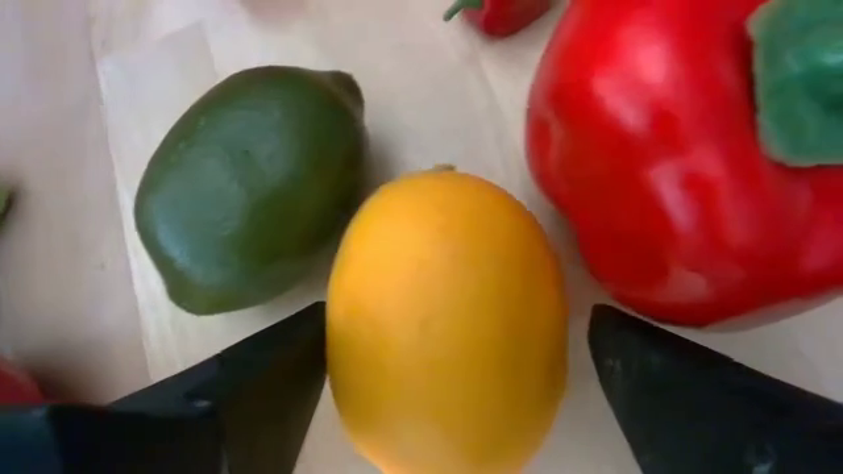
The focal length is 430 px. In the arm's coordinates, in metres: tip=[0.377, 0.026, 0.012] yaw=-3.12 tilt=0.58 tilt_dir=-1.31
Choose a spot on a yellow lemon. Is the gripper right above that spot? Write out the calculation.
Yellow lemon: at (448, 316)
Spot straight below the gripper: (465, 315)
Gap right in the picture: about -0.001 m
Gap up in the picture: about -0.001 m
Picture right, in the arm's axes = (cos(yaw), sin(yaw)) = (cos(-3.12), sin(-3.12)) = (-1.000, -0.022)
Picture up, in the arm's axes = (-sin(yaw), cos(yaw)) = (0.022, -1.000)
Move = gap right * picture right + gap up * picture up = -0.001 * (-1.000, -0.022) + (-0.001) * (0.022, -1.000) = (0.001, 0.001) m
New position = tip + move = (0.377, 0.026) + (0.001, 0.001) = (0.378, 0.027) m
Distance to move = sqrt(0.001^2 + 0.001^2) = 0.001 m
Lined up (within 0.02 m)? 0.001 < 0.02, so yes
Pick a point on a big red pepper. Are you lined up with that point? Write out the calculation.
Big red pepper: at (659, 146)
Spot straight below the gripper: (465, 315)
Gap right in the picture: about 0.035 m
Gap up in the picture: about 0.024 m
Picture right, in the arm's axes = (cos(yaw), sin(yaw)) = (cos(-3.12), sin(-3.12)) = (-1.000, -0.022)
Picture up, in the arm's axes = (-sin(yaw), cos(yaw)) = (0.022, -1.000)
Move = gap right * picture right + gap up * picture up = 0.035 * (-1.000, -0.022) + 0.024 * (0.022, -1.000) = (-0.034, -0.025) m
New position = tip + move = (0.377, 0.026) + (-0.034, -0.025) = (0.343, 0.001) m
Distance to move = sqrt((-0.034)^2 + (-0.025)^2) = 0.042 m
Lined up (within 0.02 m)? 0.042 >= 0.02, so no
